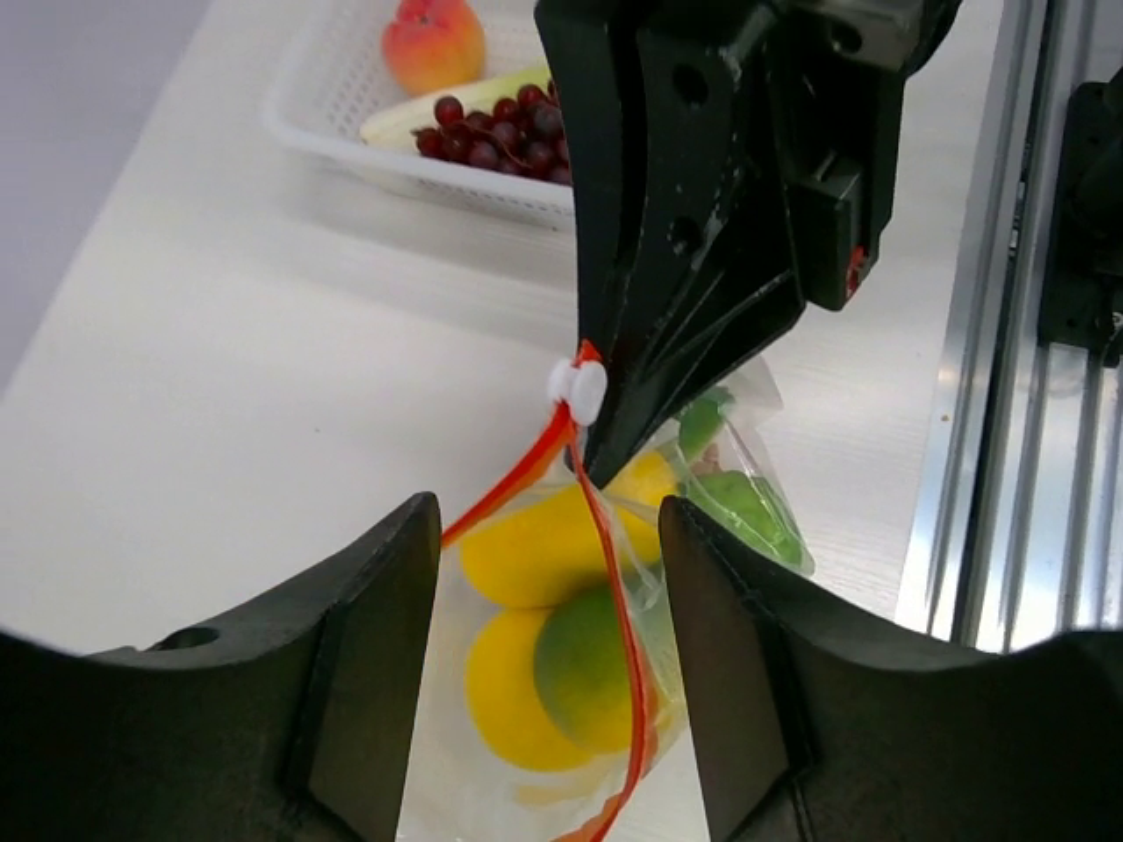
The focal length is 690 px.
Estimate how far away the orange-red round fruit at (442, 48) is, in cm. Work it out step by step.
Actual size ≈ 7.8 cm
Edges: (381, 48), (485, 48)
Size in pixels = 485 - 381 = 104 px
Distance from the camera = focal length * actual size / size in pixels = 690 * 7.8 / 104 = 51.8 cm
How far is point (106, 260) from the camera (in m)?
0.59
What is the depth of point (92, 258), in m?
0.60
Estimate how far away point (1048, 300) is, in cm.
43.5
